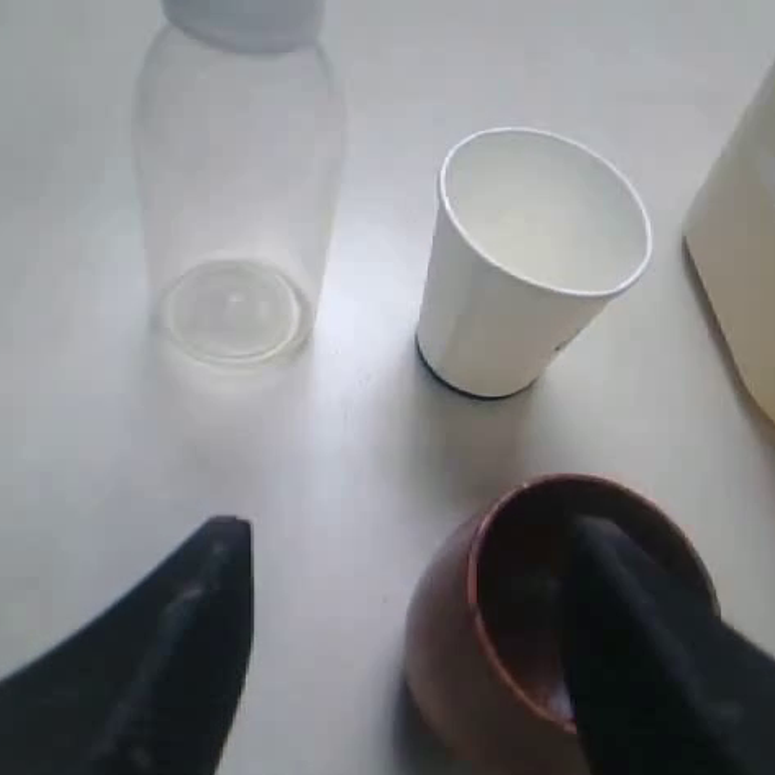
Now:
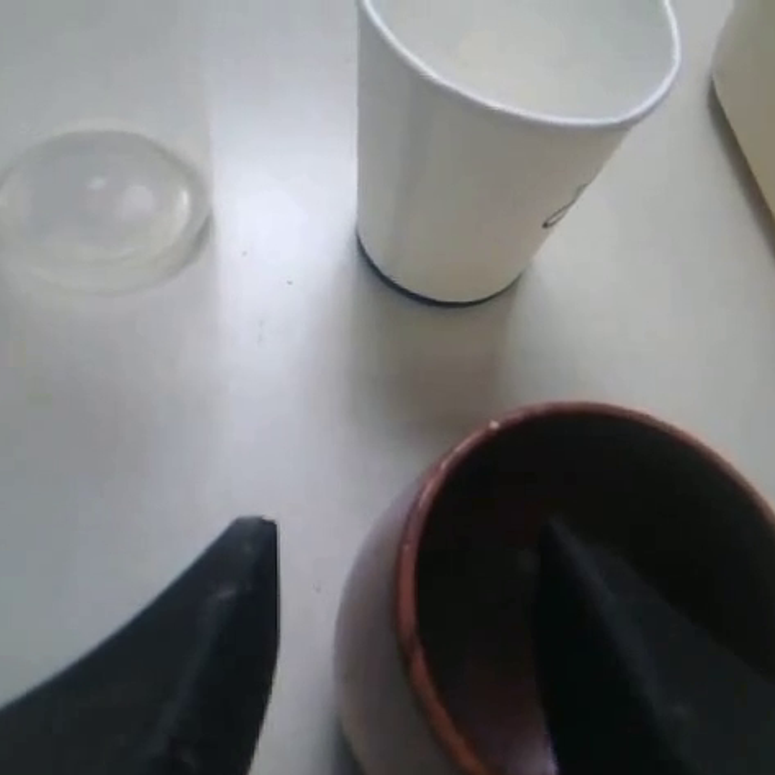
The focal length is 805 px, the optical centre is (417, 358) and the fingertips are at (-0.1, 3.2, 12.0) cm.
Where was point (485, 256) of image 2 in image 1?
[512, 367]
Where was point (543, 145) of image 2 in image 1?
[557, 304]
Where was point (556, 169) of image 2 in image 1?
[564, 318]
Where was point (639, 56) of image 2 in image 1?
[622, 246]
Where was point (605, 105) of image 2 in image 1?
[598, 280]
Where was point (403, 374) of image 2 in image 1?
[449, 449]
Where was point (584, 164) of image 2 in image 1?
[583, 316]
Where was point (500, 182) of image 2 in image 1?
[527, 324]
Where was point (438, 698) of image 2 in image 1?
[493, 649]
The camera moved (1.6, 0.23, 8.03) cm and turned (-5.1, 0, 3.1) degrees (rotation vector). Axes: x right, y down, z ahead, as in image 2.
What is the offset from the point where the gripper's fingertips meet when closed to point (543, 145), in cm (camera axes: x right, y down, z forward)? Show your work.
In image 1: (557, 304)
Lens distortion: small
Corrected for the turn = (557, 304) rotated by (5.1, 0, -3.1) degrees = (553, 224)
Parallax in y = 224 - 145 = 79 px
Pixels from centre = 224 - 358 = -134 px
Depth = (focal length * move down - pixels from centre * move ahead) / parallax = (805 * 0.23 - (-134) * 8.03) / 79 = (185.15 - (-1076.02)) / 79 = 1261.17 / 79 = 16.0 cm
Right of the camera = (x - centre x) * depth / focal length = (543 - 417) * 16.0 / 805 = 2.5 cm
Down from the camera = (y - centre y) * depth / focal length = (145 - 358) * 16.0 / 805 = -4.2 cm
From the fingertips = (right, down, depth) - fingertips = (2.5, -4.2, 16.0) - (-0.1, 3.2, 12.0) = (2.6, -7.4, 4.0) cm
If I closed now, would that point be between the fingertips? no
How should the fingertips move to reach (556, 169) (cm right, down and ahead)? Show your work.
In image 1: (564, 318)
Lens distortion: small
Corrected for the turn = (564, 318) rotated by (5.1, 0, -3.1) degrees = (561, 238)
Parallax in y = 238 - 169 = 69 px
Pixels from centre = 238 - 358 = -120 px
Depth = (focal length * move down - pixels from centre * move ahead) / parallax = (805 * 0.23 - (-120) * 8.03) / 69 = (185.15 - (-963.6)) / 69 = 1148.75 / 69 = 16.6 cm
Right of the camera = (x - centre x) * depth / focal length = (556 - 417) * 16.6 / 805 = 2.9 cm
Down from the camera = (y - centre y) * depth / focal length = (169 - 358) * 16.6 / 805 = -3.9 cm
From the fingertips = (right, down, depth) - fingertips = (2.9, -3.9, 16.6) - (-0.1, 3.2, 12.0) = (3.0, -7.1, 4.6) cm
If I closed now, would that point be between the fingertips? no
